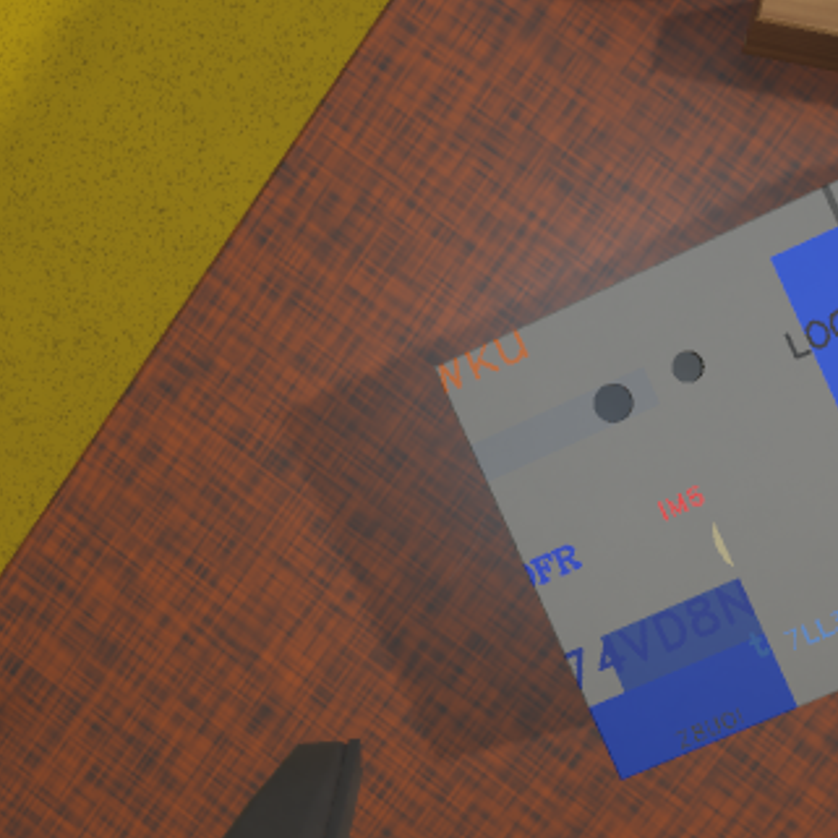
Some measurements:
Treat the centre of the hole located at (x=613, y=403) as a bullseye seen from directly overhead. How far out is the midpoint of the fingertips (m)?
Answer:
0.038
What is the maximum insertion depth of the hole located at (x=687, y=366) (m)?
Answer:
0.007
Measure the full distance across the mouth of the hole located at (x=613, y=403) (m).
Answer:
0.009
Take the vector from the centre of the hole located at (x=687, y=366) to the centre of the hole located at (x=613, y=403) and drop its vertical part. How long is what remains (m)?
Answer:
0.019
